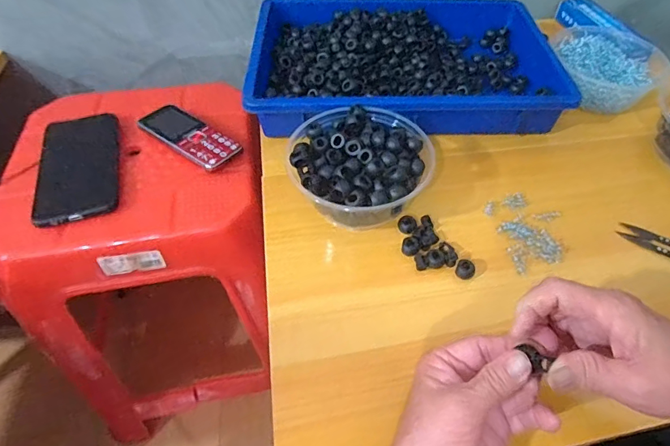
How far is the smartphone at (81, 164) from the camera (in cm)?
48.2
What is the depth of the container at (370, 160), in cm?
41.6
